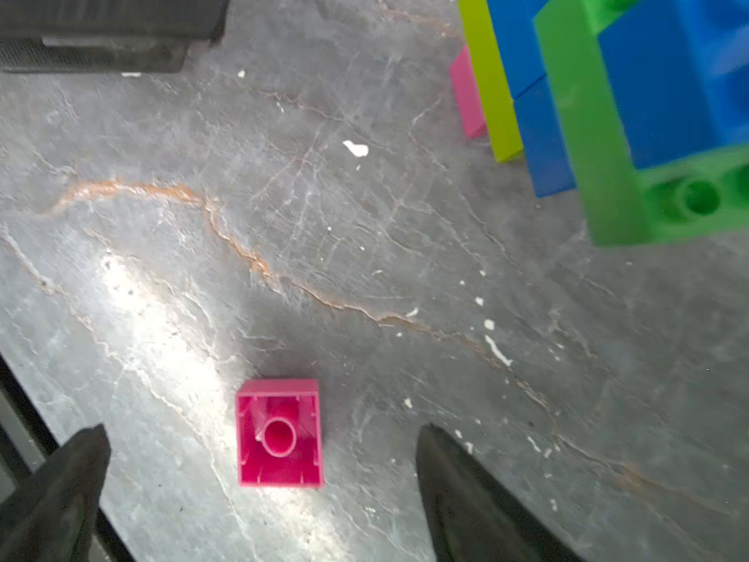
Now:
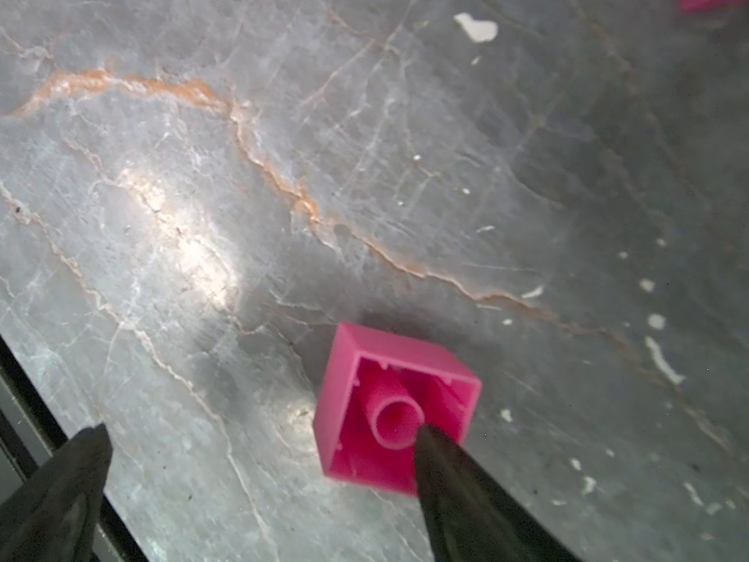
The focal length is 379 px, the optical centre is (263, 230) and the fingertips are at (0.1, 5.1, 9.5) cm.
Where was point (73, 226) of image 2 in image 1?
[88, 292]
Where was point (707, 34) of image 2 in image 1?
[483, 149]
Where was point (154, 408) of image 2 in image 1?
[151, 434]
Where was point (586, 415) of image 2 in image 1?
[459, 396]
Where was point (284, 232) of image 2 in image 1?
[245, 285]
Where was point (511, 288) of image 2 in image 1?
[398, 311]
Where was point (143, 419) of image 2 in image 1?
[141, 444]
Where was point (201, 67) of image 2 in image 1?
[184, 176]
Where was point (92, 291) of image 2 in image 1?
[102, 342]
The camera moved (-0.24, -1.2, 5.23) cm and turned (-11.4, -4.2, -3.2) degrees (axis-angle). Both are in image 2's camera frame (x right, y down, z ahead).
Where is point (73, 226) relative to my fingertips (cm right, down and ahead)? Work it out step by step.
Match in image 1: (88, 292)
Lens distortion: small
Without the rotation = (88, 292) rotated by (11.4, 4.2, 3.2) degrees = (121, 207)
Shift in x = 121 - 73 = 48 px
Pixels from centre = 121 - 263 = -142 px
Depth = (focal length * move right - pixels from centre * move ahead) / shift = (379 * (-0.24) - (-142) * 5.23) / 48 = (-90.96 - (-742.66)) / 48 = 651.7 / 48 = 13.6 cm
Right of the camera = (x - centre x) * depth / focal length = (73 - 263) * 13.6 / 379 = -6.8 cm
Down from the camera = (y - centre y) * depth / focal length = (226 - 230) * 13.6 / 379 = -0.1 cm
From the fingertips = (right, down, depth) - fingertips = (-6.8, -0.1, 13.6) - (0.1, 5.1, 9.5) = (-6.9, -5.2, 4.1) cm
Is that point where the fingertips would close? no
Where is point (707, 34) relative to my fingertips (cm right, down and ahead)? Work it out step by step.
Match in image 1: (483, 149)
Lens distortion: small
Without the rotation = (483, 149) rotated by (11.4, 4.2, 3.2) degrees = (545, 74)
Shift in x = 545 - 707 = -162 px
Pixels from centre = 545 - 263 = 282 px
Depth = (focal length * move right - pixels from centre * move ahead) / shift = (379 * (-0.24) - 282 * 5.23) / (-162) = (-90.96 - 1474.86) / (-162) = -1565.82 / (-162) = 9.7 cm
Right of the camera ≈ 11.5 cm
Down from the camera ≈ -4.7 cm
From the fingertips = (right, down, depth) - fingertips = (11.5, -4.7, 9.7) - (0.1, 5.1, 9.5) = (11.4, -9.8, 0.2) cm
Is that point where the fingertips would close? no
